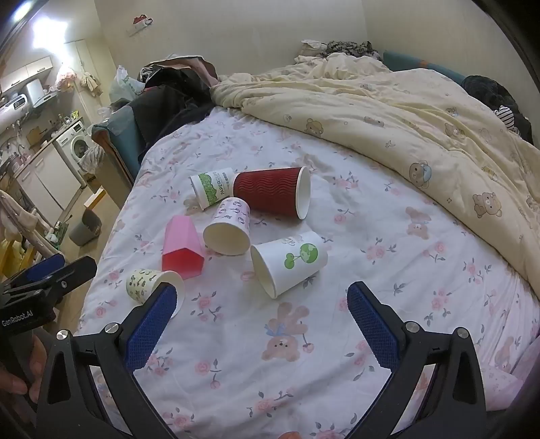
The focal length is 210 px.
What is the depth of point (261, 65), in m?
1.220
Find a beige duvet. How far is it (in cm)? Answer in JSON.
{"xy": [413, 121], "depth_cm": 39.0}
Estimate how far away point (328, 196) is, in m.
0.366
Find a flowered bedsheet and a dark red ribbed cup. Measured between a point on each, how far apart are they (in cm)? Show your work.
Flowered bedsheet: pixel (209, 378), depth ≈ 19.5 cm
Dark red ribbed cup: pixel (274, 191), depth ≈ 31.3 cm
Offset in the image plane ≈ 25.1 cm
Depth offset = 31.3 − 19.5 = 11.8 cm
Straight-line distance = √(offset in the image plane² + depth offset²) = √(25.1² + 11.8²) = 27.7 cm
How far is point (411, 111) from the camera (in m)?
0.426
